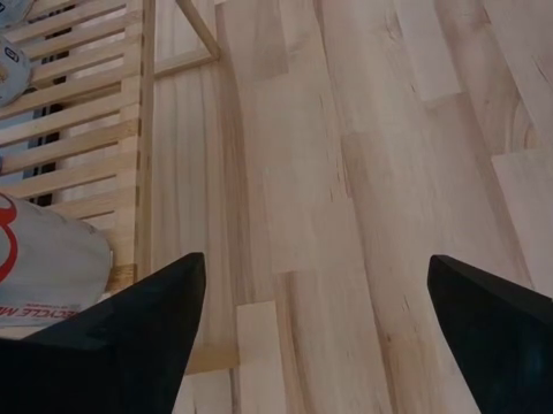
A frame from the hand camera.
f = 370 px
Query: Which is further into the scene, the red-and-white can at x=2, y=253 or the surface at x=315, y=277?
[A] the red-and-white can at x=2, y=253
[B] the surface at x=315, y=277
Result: B
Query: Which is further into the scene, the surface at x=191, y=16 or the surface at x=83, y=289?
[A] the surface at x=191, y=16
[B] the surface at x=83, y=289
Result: A
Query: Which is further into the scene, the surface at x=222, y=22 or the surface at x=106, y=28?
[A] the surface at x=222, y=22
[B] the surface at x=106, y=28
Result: A
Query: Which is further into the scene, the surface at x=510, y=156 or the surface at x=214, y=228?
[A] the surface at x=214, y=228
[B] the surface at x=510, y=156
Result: A
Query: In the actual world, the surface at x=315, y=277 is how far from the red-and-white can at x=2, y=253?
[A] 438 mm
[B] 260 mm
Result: B
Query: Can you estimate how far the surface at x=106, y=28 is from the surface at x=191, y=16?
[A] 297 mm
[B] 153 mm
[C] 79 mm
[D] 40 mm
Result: B
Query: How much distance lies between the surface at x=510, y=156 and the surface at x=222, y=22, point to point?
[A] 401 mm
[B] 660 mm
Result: A
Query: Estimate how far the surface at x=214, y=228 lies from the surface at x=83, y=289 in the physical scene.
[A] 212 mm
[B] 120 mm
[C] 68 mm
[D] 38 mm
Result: A
